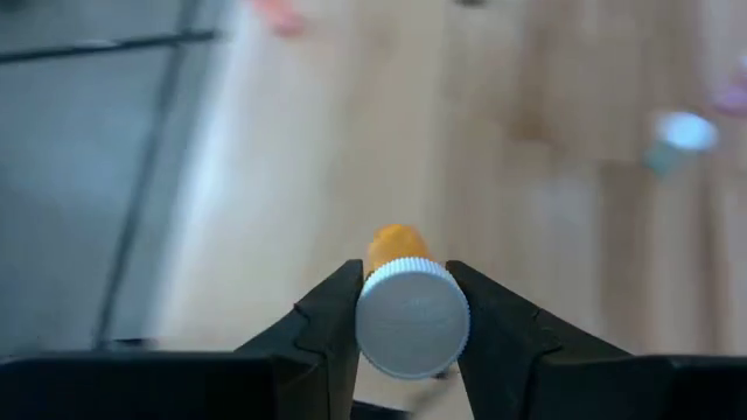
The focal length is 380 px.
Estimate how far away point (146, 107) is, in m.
1.74
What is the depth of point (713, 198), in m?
0.31
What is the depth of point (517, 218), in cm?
35.1
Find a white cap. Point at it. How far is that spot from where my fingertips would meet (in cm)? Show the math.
Where the fingertips would meet: at (411, 279), depth ≈ 11.0 cm
White cap: at (413, 308), depth ≈ 8.6 cm
Forward = object depth - fingertip depth = 8.6 - 11.0 = -2.4 cm
Right of the fingertips ≈ -0.2 cm
Down from the fingertips ≈ 0.3 cm
Distance = √(forward² + right² + down²) = √((-2.4)² + (-0.2)² + 0.3²) = 2.4 cm
